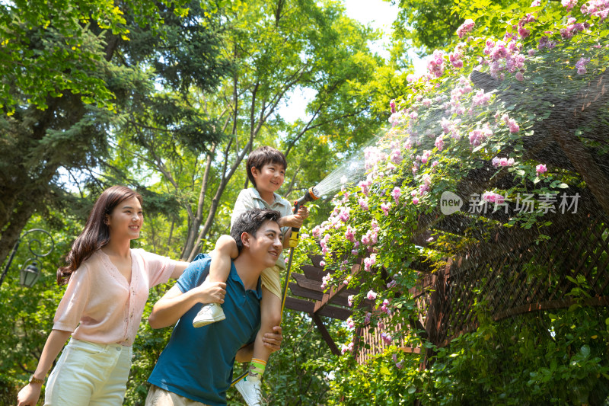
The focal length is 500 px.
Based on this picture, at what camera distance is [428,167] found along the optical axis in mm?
3426

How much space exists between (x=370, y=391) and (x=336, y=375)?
1146 mm

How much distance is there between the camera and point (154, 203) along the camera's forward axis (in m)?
10.4

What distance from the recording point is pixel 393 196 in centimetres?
349

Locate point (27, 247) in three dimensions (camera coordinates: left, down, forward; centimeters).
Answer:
(956, 152, 1734)

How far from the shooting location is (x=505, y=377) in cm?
340

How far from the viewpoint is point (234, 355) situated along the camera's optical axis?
2.04 meters

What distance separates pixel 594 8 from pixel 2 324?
15.1 meters

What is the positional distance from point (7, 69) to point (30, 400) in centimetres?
604

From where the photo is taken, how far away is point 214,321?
1.86 m

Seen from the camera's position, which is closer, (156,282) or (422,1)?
(156,282)

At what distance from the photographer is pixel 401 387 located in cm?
413

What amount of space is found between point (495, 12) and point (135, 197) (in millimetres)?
2980

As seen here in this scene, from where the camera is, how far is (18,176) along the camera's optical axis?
9883 mm

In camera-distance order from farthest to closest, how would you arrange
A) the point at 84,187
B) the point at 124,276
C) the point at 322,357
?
the point at 84,187 > the point at 322,357 > the point at 124,276

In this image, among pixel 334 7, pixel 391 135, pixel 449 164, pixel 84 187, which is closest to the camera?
pixel 449 164

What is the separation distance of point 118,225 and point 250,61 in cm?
1291

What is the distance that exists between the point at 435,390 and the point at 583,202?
66.8 inches

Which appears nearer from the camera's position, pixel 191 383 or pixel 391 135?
pixel 191 383

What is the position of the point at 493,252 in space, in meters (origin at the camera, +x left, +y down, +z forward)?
(-1.47, 0.39, 3.92)

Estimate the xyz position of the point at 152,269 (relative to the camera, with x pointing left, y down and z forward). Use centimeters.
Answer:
(72, 31, 239)

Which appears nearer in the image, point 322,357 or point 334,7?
point 322,357

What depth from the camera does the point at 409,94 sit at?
3.68 meters
